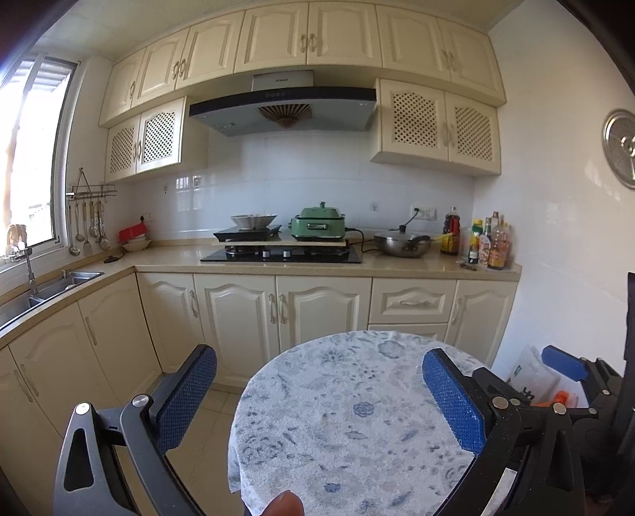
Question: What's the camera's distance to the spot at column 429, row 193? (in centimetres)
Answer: approx. 139 cm

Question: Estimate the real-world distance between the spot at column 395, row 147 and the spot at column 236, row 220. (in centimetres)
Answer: approx. 86 cm

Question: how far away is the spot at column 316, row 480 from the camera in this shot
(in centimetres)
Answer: approx. 25 cm

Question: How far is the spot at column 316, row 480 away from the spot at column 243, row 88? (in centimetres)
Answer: approx. 159 cm

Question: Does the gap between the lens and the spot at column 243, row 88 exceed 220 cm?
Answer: no

